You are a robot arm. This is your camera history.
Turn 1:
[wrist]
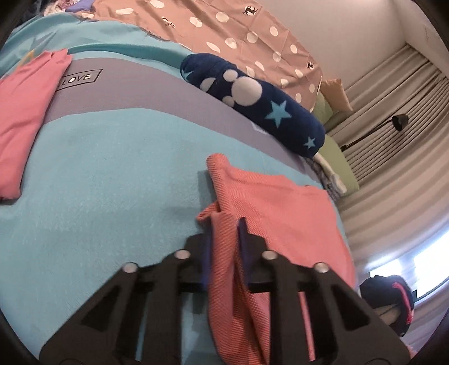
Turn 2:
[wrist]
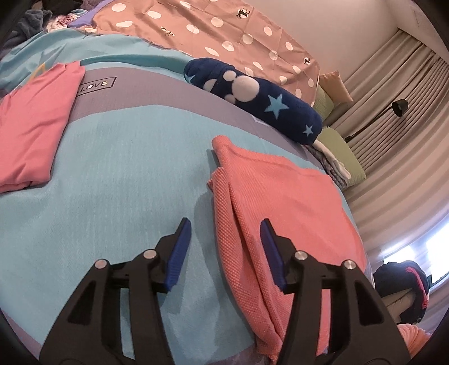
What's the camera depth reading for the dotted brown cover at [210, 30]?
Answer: 61.0 centimetres
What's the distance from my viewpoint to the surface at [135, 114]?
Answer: 16.7 centimetres
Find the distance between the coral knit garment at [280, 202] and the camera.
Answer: 18.6 centimetres
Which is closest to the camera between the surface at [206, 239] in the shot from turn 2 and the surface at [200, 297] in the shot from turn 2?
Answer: the surface at [200, 297] in the shot from turn 2
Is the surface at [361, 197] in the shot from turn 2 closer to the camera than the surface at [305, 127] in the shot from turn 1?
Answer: no
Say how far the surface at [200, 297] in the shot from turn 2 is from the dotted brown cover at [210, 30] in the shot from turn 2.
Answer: 94.5 centimetres
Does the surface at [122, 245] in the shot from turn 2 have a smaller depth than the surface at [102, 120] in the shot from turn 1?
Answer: yes
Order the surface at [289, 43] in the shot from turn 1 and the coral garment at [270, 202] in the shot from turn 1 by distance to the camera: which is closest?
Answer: the coral garment at [270, 202] in the shot from turn 1
